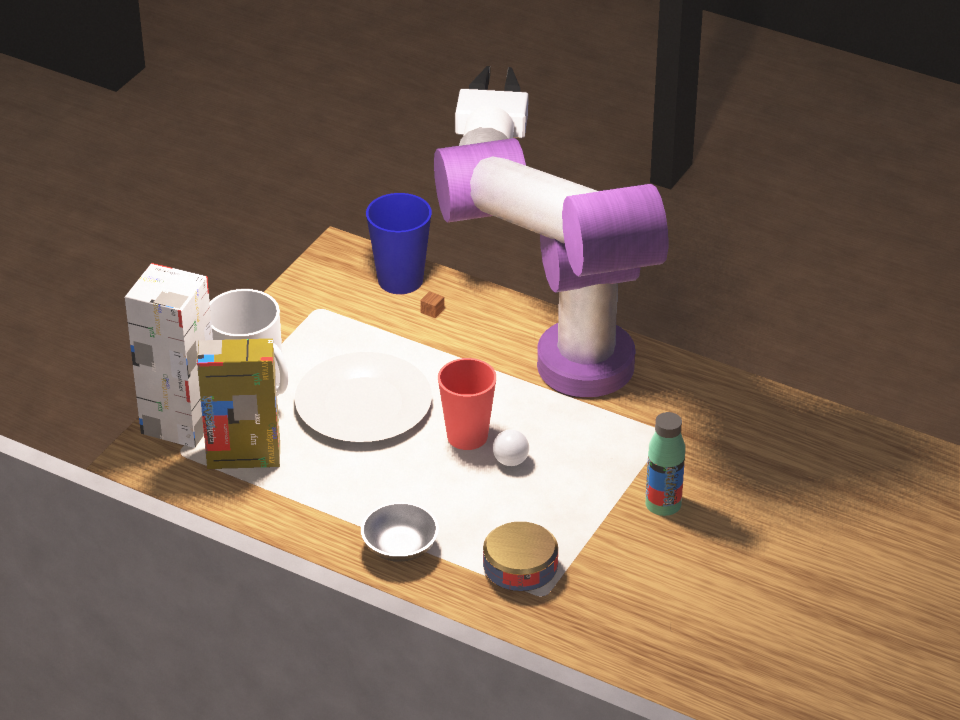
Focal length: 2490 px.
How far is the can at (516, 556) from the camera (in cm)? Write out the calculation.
True size ≈ 8.3 cm
Edge pixels: (483, 556), (557, 556)
Size in pixels = 557 − 483 = 74 px
Distance from the camera = focal length × true size / size in pixels = 2490 × 8.3 / 74 = 279.3 cm
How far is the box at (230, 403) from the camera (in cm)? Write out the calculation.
True size ≈ 8.7 cm
Edge pixels: (201, 406), (276, 400)
Size in pixels = √((276 − 201)² + (406 − 400)²) = 75 px
Distance from the camera = focal length × true size / size in pixels = 2490 × 8.7 / 75 = 288.8 cm
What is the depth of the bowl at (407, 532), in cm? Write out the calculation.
True size ≈ 8.7 cm
Edge pixels: (361, 532), (437, 532)
Size in pixels = 437 − 361 = 76 px
Distance from the camera = focal length × true size / size in pixels = 2490 × 8.7 / 76 = 285.0 cm
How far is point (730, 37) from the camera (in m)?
5.021
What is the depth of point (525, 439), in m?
2.941
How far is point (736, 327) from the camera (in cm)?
432.0
